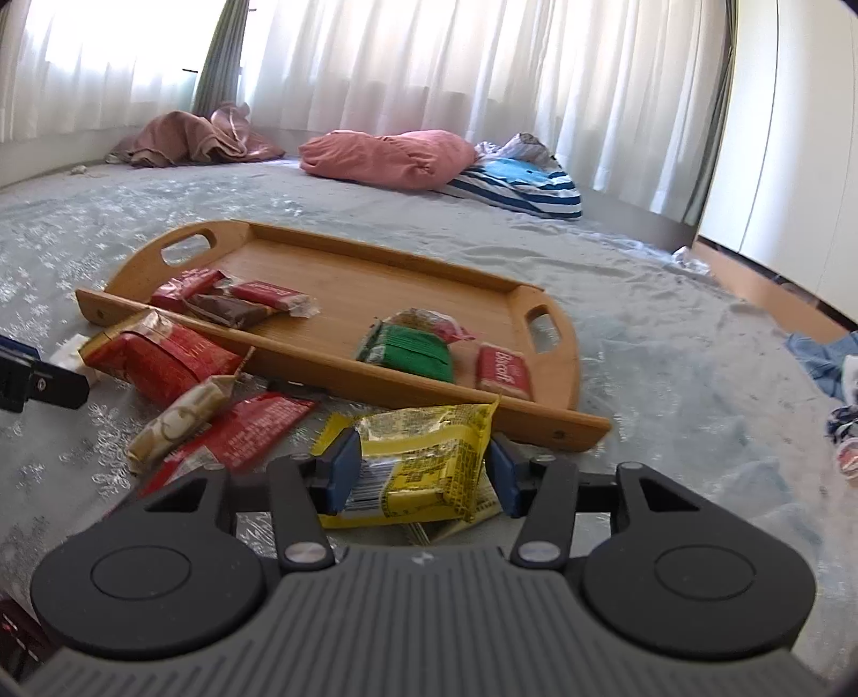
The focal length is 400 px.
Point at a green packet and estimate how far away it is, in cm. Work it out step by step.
Location: (406, 349)
Edge pixels: (364, 339), (451, 360)
Apparent size = sqrt((451 - 364)**2 + (360 - 339)**2) = 89 px
Real size ~ 5.5 cm
Depth = focal length * real size / apparent size = 400 * 5.5 / 89 = 24.7 cm
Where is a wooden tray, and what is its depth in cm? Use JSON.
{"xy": [359, 284], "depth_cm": 36.8}
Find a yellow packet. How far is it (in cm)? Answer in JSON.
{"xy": [421, 465], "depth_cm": 13.1}
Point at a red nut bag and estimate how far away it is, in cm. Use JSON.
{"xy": [150, 351], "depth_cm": 16.1}
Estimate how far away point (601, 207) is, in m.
1.554
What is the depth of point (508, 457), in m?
0.107
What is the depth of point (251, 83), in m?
1.470
